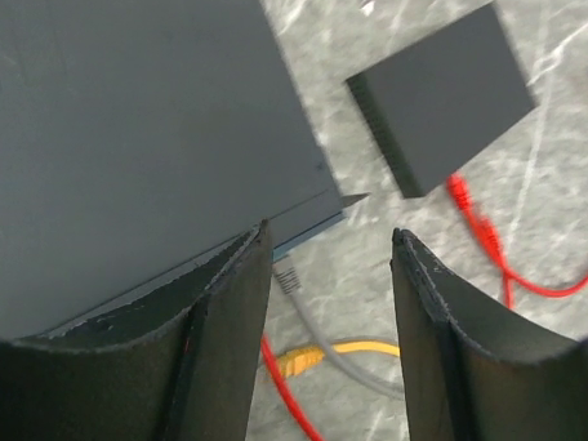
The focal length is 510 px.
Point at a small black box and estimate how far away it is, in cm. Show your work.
Location: (449, 93)
Edges: (418, 42), (477, 152)
Apparent span = sqrt((477 - 418)^2 + (152 - 42)^2) = 125 px
True span ≈ 9.7 cm
Depth = focal length * true span / apparent span = 510 * 9.7 / 125 = 39.6 cm
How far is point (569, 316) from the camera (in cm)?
48.1
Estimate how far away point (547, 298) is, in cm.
46.6
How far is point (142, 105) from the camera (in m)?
0.246
